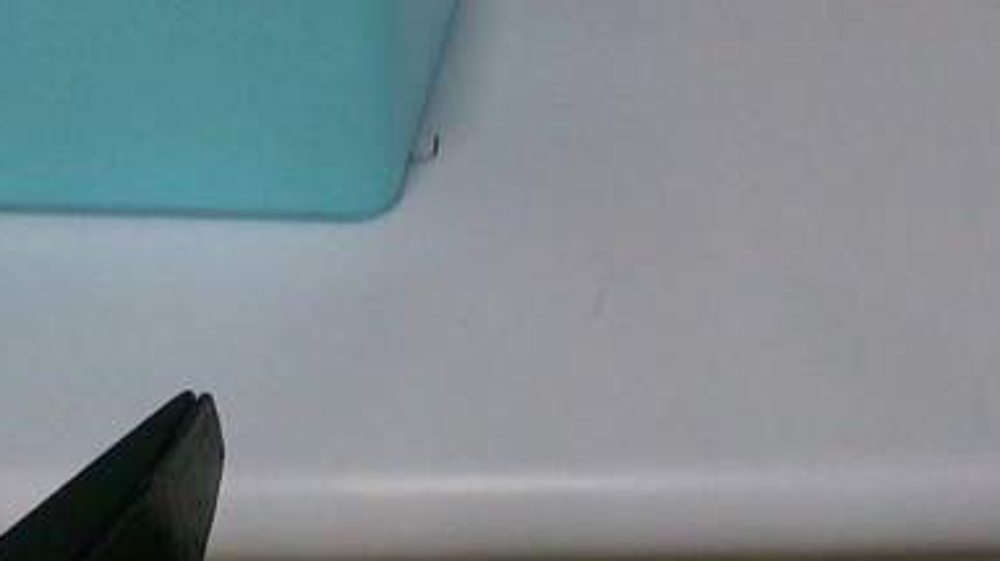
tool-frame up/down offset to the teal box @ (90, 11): down 3 centimetres
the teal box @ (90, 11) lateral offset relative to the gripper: left 13 centimetres
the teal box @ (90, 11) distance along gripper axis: 19 centimetres
